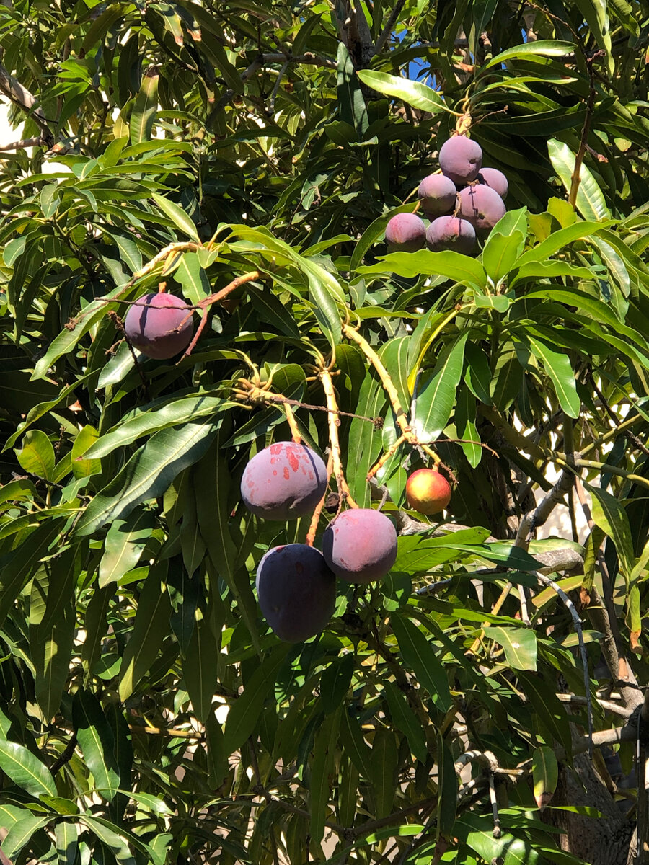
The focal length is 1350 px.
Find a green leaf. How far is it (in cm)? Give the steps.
Pixel: (156, 421)
Edges: (84, 454), (233, 402)
Size in pixels = √((233 − 84)² + (454 − 402)²) = 158 px
Actual size ≈ 18.4 cm
Distance from the camera = focal length × actual size / size in pixels = 1350 × 18.4 / 158 = 157.2 cm
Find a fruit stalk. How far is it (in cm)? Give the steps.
Pixel: (334, 436)
Edges: (325, 368), (351, 507)
Size in pixels = √((351 − 325)² + (507 − 368)²) = 141 px
Actual size ≈ 14.7 cm
Distance from the camera = focal length × actual size / size in pixels = 1350 × 14.7 / 141 = 140.7 cm
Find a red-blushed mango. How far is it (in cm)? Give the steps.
Pixel: (296, 592)
Edges: (289, 544), (302, 640)
Size in pixels = √((302 − 289)² + (640 − 544)²) = 97 px
Actual size ≈ 10.2 cm
Distance from the camera = focal length × actual size / size in pixels = 1350 × 10.2 / 97 = 142.0 cm
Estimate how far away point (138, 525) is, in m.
1.831
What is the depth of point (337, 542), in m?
1.401
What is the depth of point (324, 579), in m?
1.439
